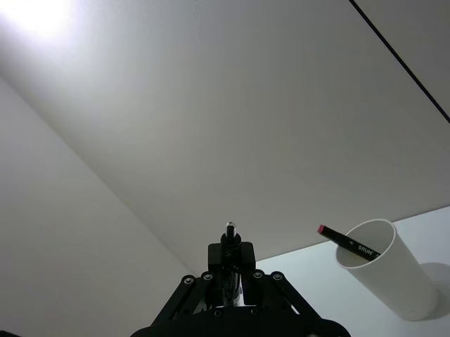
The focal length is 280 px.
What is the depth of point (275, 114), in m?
0.528
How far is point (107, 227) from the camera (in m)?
0.943
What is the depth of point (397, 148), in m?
0.453
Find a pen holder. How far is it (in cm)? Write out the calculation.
Location: (394, 276)
Edge pixels: (372, 292), (408, 250)
Apparent size = sqrt((408 - 372)^2 + (292 - 250)^2) = 55 px
Actual size: about 7.2 cm
Depth = focal length * actual size / apparent size = 280 * 7.2 / 55 = 36.7 cm
